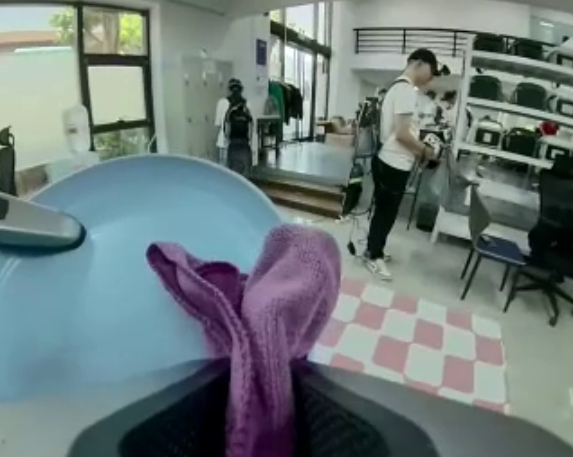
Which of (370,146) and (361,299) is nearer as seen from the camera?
(361,299)

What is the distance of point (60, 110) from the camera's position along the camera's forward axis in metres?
2.31

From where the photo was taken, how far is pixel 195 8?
119.71 inches

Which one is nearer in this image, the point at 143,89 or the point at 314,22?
the point at 143,89

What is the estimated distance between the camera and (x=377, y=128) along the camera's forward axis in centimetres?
174.6

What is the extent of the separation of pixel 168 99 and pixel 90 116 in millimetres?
978

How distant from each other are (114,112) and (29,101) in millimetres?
1043

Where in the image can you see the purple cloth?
(260, 319)

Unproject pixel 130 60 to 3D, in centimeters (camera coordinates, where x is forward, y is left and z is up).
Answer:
(283.0, 195.0, 217.2)

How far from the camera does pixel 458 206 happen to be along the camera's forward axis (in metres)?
2.63

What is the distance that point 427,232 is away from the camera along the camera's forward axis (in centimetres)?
276.9

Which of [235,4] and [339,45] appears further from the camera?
[339,45]

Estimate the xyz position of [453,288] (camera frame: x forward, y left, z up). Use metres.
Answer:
(1.915, -1.278, -0.456)

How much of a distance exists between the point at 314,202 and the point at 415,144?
1.67 meters

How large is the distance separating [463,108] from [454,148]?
1.176 feet

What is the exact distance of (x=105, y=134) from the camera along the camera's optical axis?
2876mm

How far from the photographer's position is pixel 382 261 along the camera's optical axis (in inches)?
85.93

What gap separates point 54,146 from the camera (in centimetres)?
238.1
